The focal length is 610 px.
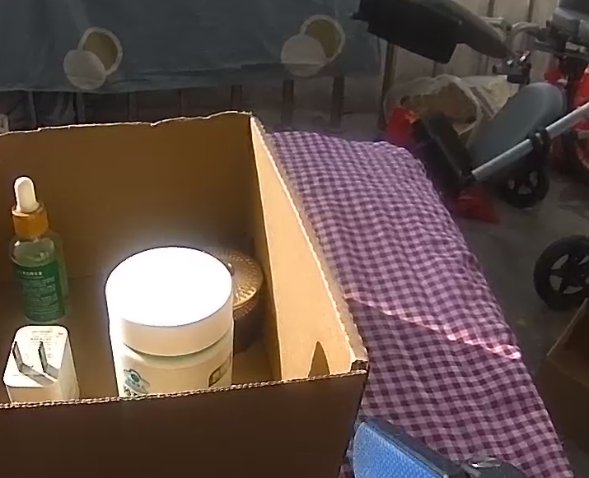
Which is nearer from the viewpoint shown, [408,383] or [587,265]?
[408,383]

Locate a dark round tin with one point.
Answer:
(247, 293)

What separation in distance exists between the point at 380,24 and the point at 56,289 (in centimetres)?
97.7

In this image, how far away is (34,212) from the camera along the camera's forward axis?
31.4cm

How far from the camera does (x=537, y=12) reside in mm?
1607

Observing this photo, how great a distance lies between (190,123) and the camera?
352 millimetres

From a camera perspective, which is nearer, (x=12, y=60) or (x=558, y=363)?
(x=558, y=363)

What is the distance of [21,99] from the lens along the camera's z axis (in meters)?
1.50

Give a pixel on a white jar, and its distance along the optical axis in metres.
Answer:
(170, 322), 0.216 metres

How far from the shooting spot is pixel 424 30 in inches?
43.46

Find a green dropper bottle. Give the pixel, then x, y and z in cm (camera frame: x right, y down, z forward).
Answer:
[39,264], at (-14.2, 1.4, 32.4)

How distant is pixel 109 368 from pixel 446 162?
761 mm

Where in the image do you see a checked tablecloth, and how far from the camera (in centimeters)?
(428, 260), 43.3 centimeters

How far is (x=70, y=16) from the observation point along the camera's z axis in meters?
1.38

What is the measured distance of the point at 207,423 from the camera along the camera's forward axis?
19.4cm

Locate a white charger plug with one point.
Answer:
(39,367)

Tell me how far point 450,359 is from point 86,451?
0.769ft

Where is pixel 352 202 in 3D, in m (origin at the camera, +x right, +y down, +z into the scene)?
(0.047, -0.029, 0.487)

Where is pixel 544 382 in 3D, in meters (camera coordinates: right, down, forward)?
(0.409, 0.217, 0.911)

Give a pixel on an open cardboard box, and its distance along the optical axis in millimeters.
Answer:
(313, 260), 248 millimeters

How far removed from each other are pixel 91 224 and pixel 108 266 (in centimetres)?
3.5

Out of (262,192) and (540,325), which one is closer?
(262,192)

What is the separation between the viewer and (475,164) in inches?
40.84
